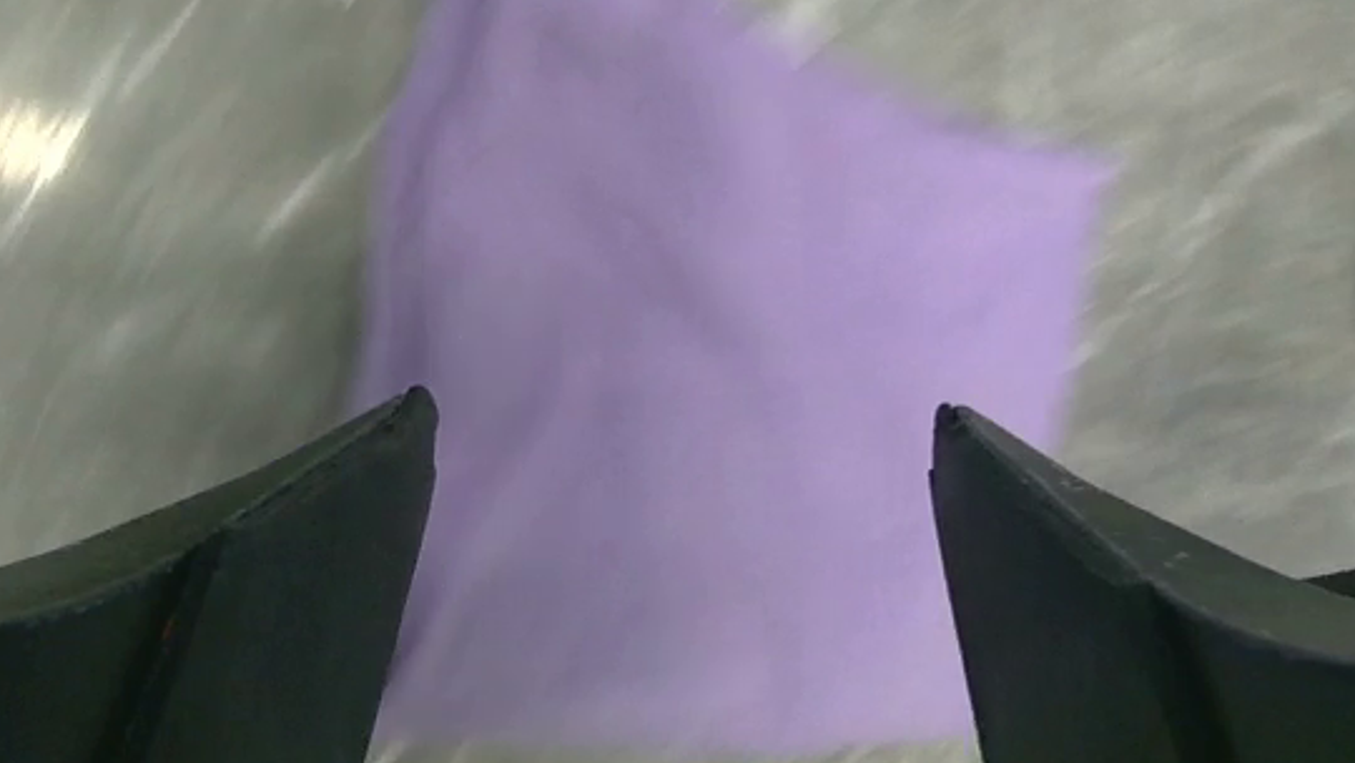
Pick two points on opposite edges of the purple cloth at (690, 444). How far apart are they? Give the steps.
True span ≈ 22.0 cm
Edges: (633, 746), (769, 36)
Span in the image = √((769 − 633)² + (746 − 36)²) = 723 px
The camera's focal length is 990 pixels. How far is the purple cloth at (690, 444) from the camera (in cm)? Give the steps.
Distance = focal length × true span / span in the image = 990 × 22.0 / 723 = 30.1 cm
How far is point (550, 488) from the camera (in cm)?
27.7
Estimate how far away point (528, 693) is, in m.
0.270
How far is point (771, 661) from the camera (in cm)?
30.4
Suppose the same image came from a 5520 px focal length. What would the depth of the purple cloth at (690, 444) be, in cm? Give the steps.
Distance = focal length × true span / span in the image = 5520 × 22.0 / 723 = 168.0 cm
